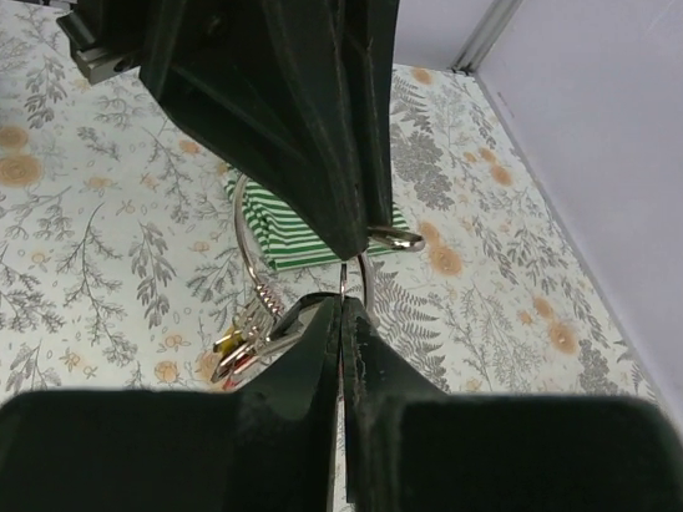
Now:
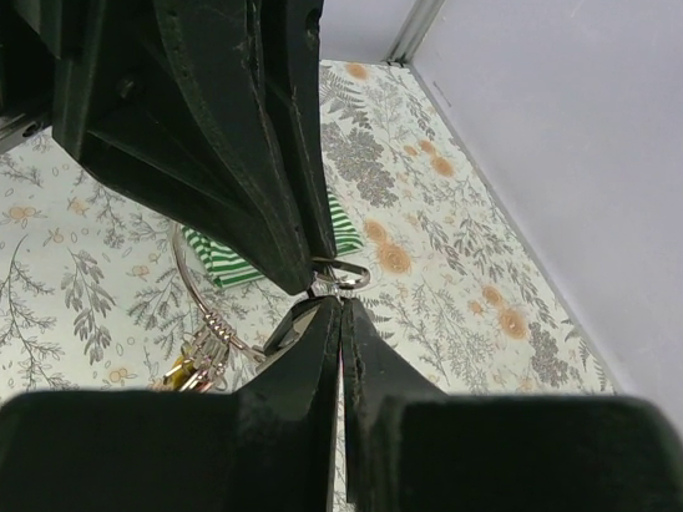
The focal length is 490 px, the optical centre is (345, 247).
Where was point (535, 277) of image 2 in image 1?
[589, 294]
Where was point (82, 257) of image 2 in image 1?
[150, 228]
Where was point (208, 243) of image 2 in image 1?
[267, 226]
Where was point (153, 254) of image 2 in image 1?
[215, 233]
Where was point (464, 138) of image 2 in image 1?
[525, 150]
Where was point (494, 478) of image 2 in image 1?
on the gripper
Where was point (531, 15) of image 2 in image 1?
[606, 28]
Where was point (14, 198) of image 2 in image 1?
[94, 169]
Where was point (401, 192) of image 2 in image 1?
[458, 197]
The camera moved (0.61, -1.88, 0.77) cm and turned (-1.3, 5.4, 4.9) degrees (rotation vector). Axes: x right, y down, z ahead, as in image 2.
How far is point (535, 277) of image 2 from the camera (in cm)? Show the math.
Match in image 1: (589, 294)
Lens distortion: small
Corrected for the turn = (589, 294) rotated by (1.3, -5.4, -4.9) degrees = (536, 263)
Disparity in y = 263 − 277 = -14 px
Pixels from centre = 263 − 247 = 16 px
Depth = (focal length × move down − pixels from centre × move ahead) ÷ disparity = (490 × (-1.88) − 16 × 0.77) ÷ (-14) = (-921.2 − 12.32) ÷ (-14) = -933.52 ÷ (-14) = 66.7 cm
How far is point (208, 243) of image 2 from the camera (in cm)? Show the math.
Match in image 1: (267, 226)
Lens distortion: small
Corrected for the turn = (267, 226) rotated by (1.3, -5.4, -4.9) degrees = (217, 223)
Disparity in y = 223 − 243 = -20 px
Pixels from centre = 223 − 247 = -24 px
Depth = (focal length × move down − pixels from centre × move ahead) ÷ disparity = (490 × (-1.88) − (-24) × 0.77) ÷ (-20) = (-921.2 − (-18.48)) ÷ (-20) = -902.72 ÷ (-20) = 45.1 cm
